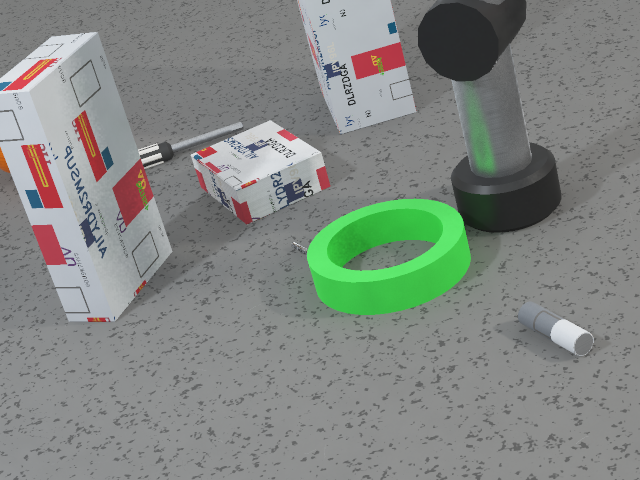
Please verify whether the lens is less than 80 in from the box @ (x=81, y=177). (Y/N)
Y
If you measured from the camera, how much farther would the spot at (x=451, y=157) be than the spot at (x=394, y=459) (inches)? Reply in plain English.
Depth difference is 11.5 in.
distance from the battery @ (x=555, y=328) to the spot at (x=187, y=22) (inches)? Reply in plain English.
That's roughly 30.5 in.
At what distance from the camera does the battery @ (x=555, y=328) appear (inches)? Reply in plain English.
Estimated at 30.5 in.
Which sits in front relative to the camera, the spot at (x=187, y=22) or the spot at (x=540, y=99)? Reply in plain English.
The spot at (x=540, y=99), it seems.
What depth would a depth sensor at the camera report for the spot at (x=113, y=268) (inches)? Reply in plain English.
Approximately 36.6 in.
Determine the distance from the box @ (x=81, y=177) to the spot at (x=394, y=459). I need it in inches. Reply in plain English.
Close to 11.8 in.
